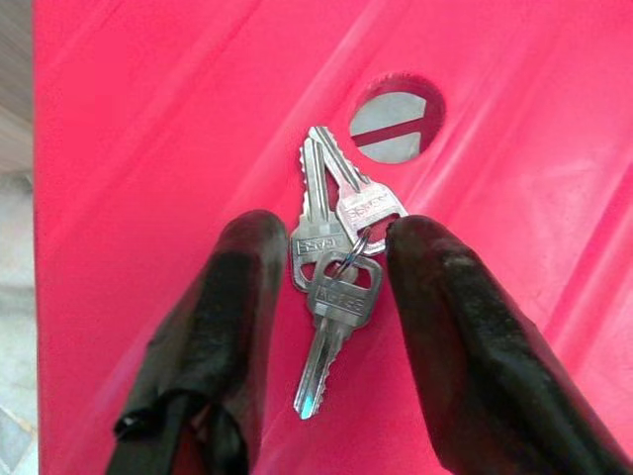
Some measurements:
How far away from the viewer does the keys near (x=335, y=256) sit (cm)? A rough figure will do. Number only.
11
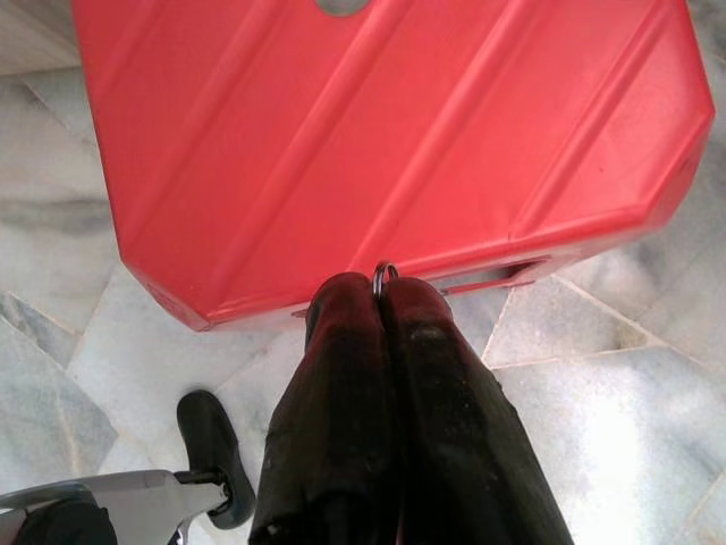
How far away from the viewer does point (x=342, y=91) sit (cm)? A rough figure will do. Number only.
20
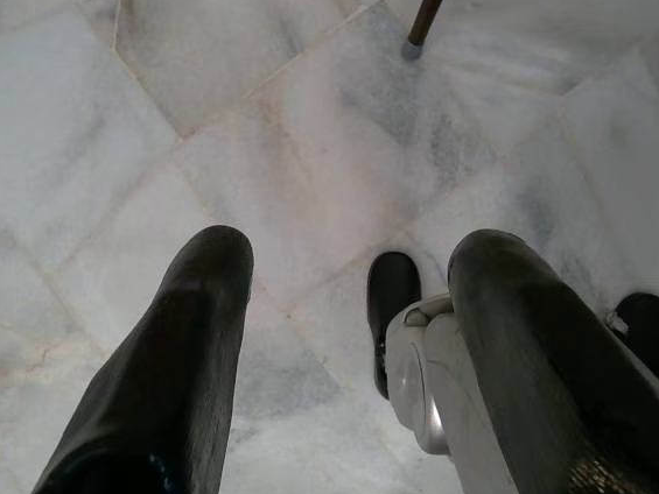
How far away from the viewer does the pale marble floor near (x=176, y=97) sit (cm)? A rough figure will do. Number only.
65
